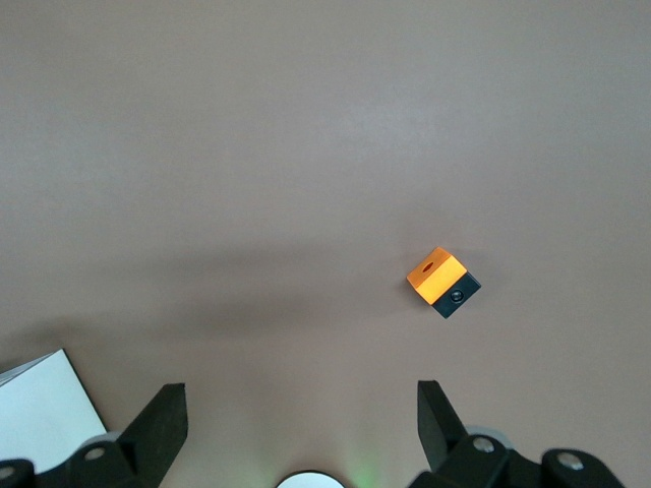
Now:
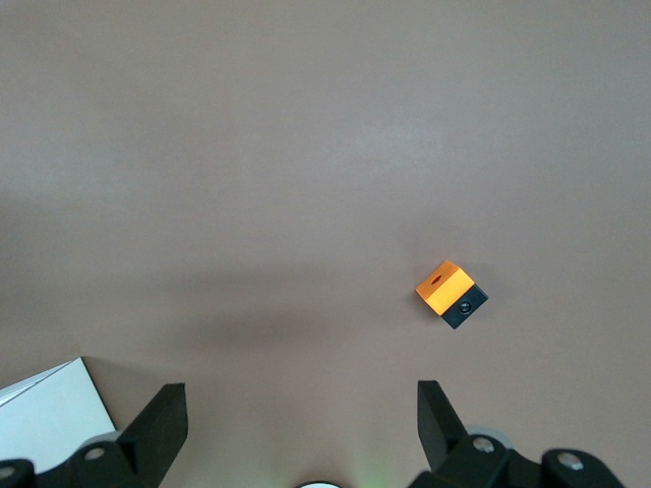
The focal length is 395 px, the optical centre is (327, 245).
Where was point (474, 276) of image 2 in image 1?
[466, 263]
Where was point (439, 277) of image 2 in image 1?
[431, 264]
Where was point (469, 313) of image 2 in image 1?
[461, 302]
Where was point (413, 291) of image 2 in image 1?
[404, 279]
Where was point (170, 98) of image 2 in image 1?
[147, 77]
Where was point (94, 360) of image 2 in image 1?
[76, 351]
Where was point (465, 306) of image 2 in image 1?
[457, 295]
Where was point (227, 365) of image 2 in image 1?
[213, 356]
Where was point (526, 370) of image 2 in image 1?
[520, 359]
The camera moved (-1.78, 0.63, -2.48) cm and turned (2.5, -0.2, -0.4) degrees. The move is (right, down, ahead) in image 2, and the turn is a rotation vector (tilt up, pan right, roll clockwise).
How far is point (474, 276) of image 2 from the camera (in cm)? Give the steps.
In image 1: (466, 263)
Lens distortion: small
Without the rotation = (466, 263) rotated by (-2.5, 0.2, 0.4) degrees = (468, 281)
Parallax in x = 468 - 474 = -6 px, too small to triangulate
Estimated depth: about 65.4 cm
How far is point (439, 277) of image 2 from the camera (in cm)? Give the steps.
In image 1: (431, 264)
Lens distortion: small
Without the rotation = (431, 264) rotated by (-2.5, 0.2, 0.4) degrees = (433, 282)
Parallax in x = 433 - 439 = -6 px, too small to triangulate
Estimated depth: about 61.7 cm
